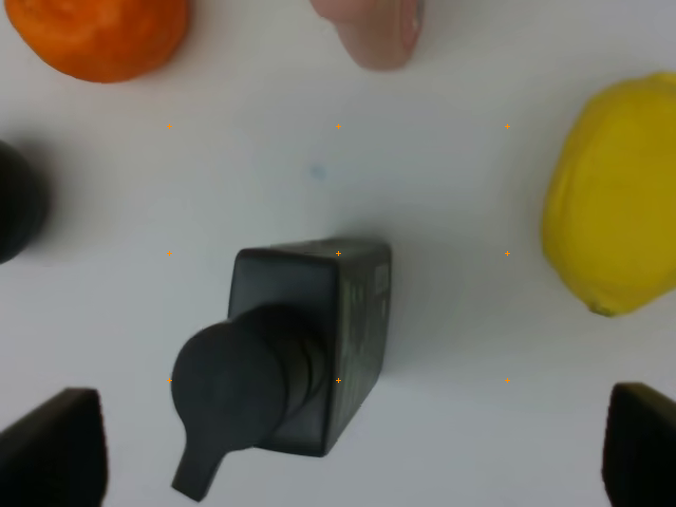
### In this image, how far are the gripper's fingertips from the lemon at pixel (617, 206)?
146mm

